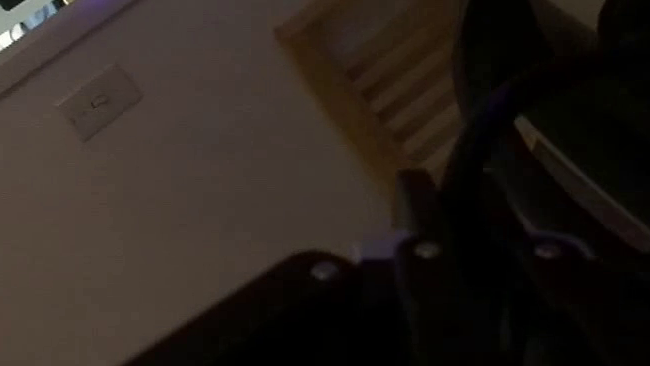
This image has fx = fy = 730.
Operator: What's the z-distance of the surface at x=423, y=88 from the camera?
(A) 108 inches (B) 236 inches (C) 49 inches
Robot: (C)
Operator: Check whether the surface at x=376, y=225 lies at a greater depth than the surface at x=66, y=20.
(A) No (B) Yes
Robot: (B)
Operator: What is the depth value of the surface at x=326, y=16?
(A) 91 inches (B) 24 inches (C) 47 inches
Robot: (C)
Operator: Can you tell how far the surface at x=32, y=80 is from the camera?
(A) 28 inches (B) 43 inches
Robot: (B)
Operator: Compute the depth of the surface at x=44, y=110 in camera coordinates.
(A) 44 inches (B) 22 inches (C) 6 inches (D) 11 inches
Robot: (A)
